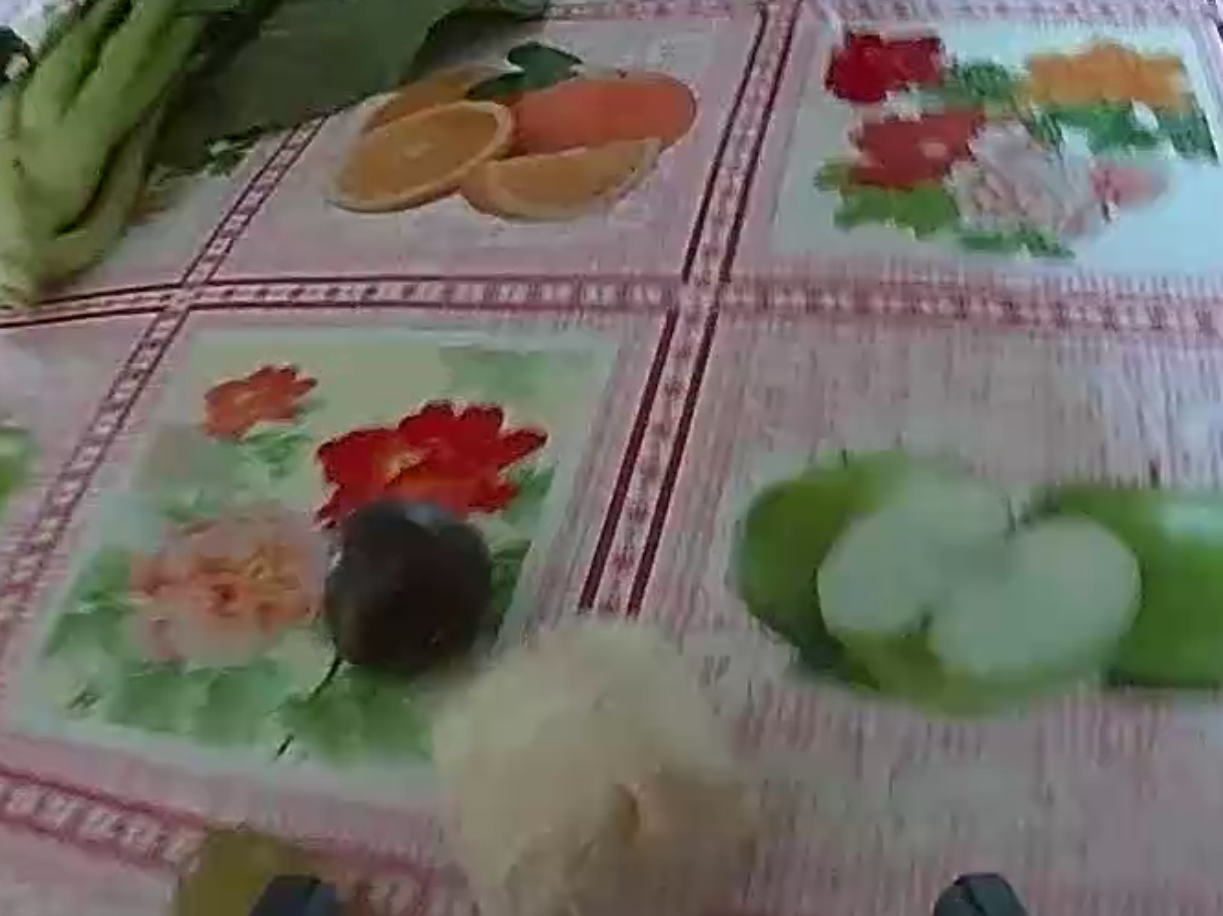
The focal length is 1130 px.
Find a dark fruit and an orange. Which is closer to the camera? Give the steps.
Dark fruit: at (415, 568), depth ~ 16.1 cm
Orange: at (425, 153), depth ~ 25.7 cm
Compare the depths: 16.1 < 25.7
Closer: dark fruit
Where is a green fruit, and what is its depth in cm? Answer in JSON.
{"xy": [1211, 558], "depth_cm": 15.7}
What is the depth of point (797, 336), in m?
0.201
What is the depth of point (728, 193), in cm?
22.7
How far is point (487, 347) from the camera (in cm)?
21.3
